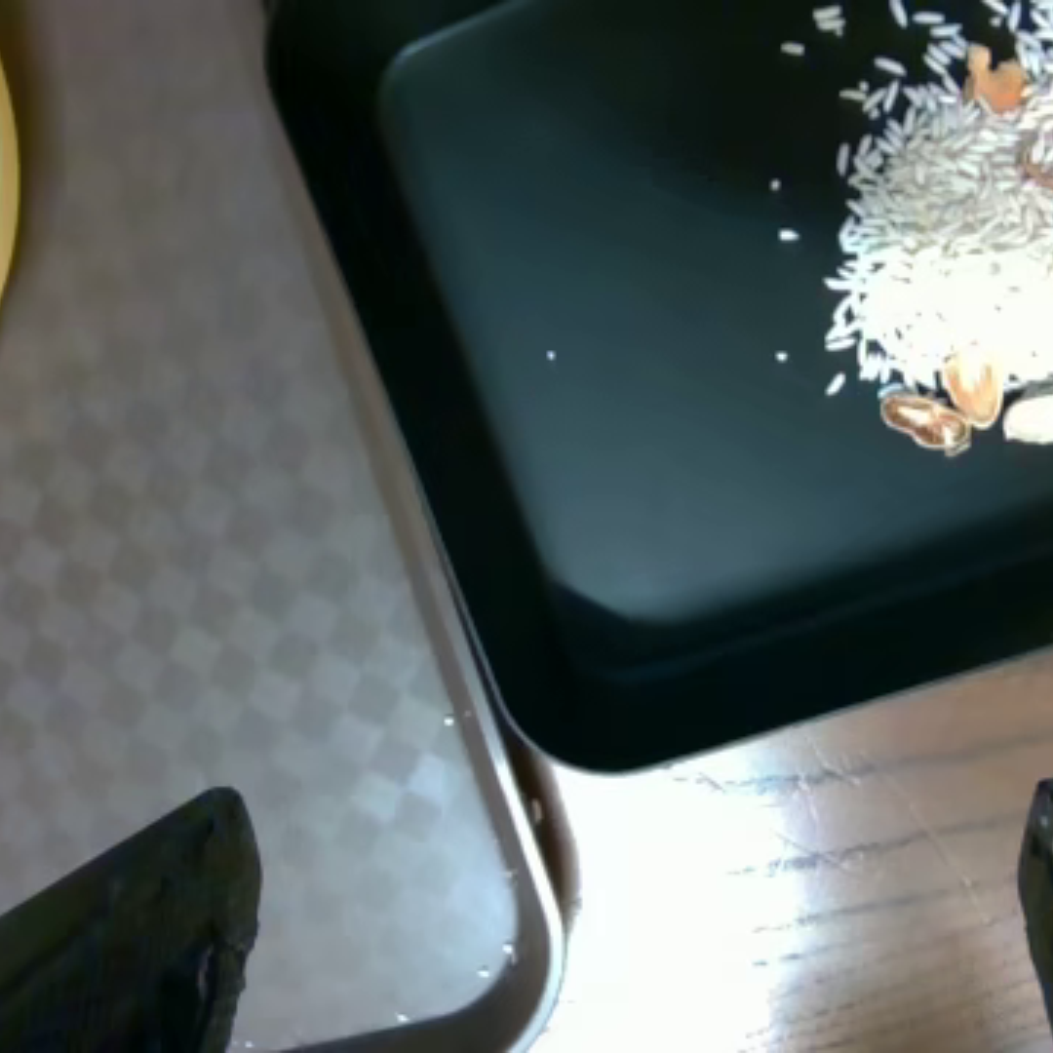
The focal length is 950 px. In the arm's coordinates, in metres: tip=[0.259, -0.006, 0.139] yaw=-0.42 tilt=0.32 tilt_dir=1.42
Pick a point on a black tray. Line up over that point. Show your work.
Black tray: pixel (735, 568)
Spot straight below the gripper: (674, 591)
Offset right in the picture ≈ 0.015 m
Offset up in the picture ≈ 0.007 m
Picture right, in the arm's axes = (cos(yaw), sin(yaw)) = (cos(-0.42), sin(-0.42)) = (0.913, -0.408)
Picture up, in the arm's axes = (-sin(yaw), cos(yaw)) = (0.408, 0.913)
Move = offset right × picture right + offset up × picture up = 0.015 × (0.913, -0.408) + 0.007 × (0.408, 0.913) = (0.017, 0.000) m
New position = tip + move = (0.259, -0.006) + (0.017, 0.000) = (0.276, -0.006) m
Distance to move = √(0.017² + 0.000²) = 0.017 m
Already lined up (within 0.02 m)? 0.017 < 0.02, so yes
